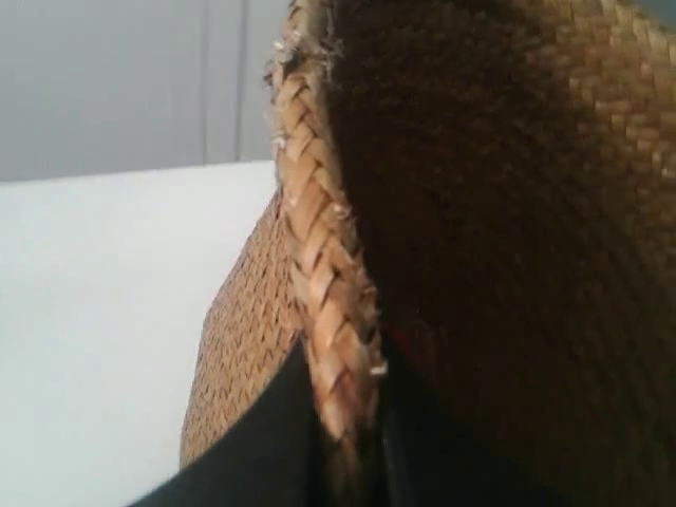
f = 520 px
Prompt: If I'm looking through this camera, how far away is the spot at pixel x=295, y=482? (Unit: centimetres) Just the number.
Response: 6.4

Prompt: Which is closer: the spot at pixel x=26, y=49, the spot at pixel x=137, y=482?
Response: spot at pixel x=137, y=482

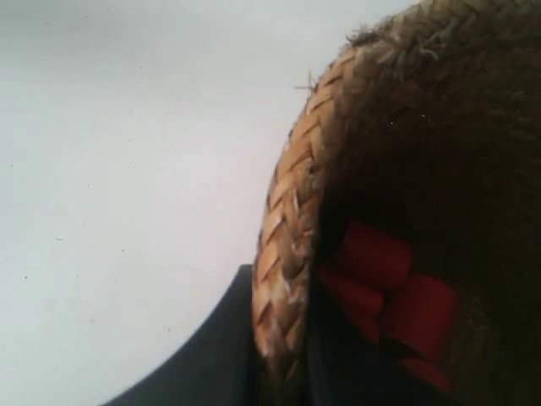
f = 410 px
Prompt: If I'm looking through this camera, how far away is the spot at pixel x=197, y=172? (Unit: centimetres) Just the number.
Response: 35.9

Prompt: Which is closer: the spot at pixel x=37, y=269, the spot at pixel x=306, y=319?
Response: spot at pixel x=306, y=319

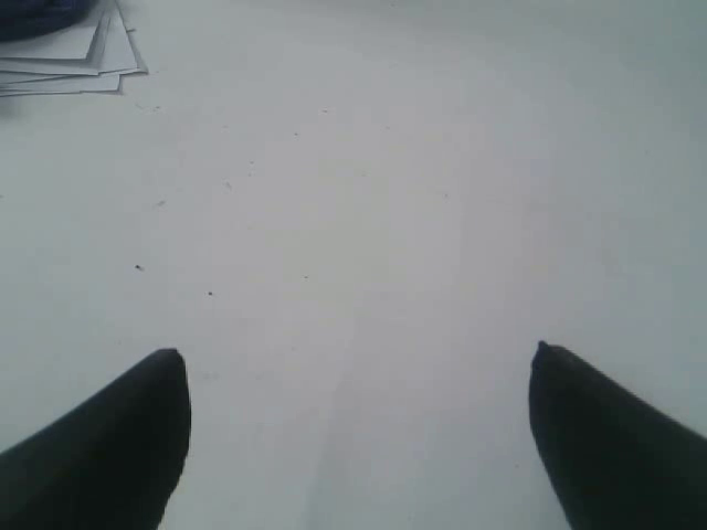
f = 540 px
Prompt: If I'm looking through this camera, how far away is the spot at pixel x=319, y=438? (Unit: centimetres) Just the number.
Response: 22.0

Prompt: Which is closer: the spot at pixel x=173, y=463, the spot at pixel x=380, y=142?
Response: spot at pixel x=173, y=463

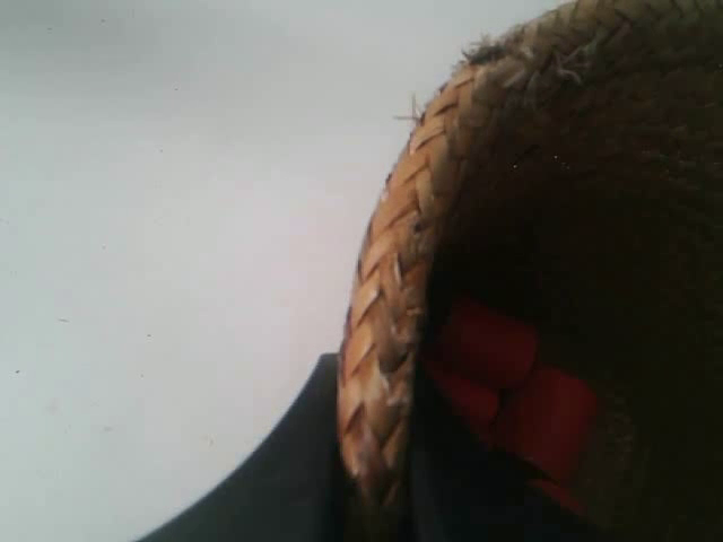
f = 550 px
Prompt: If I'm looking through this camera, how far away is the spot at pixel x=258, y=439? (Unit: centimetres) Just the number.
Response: 30.4

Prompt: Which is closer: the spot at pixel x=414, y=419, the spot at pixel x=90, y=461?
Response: spot at pixel x=414, y=419

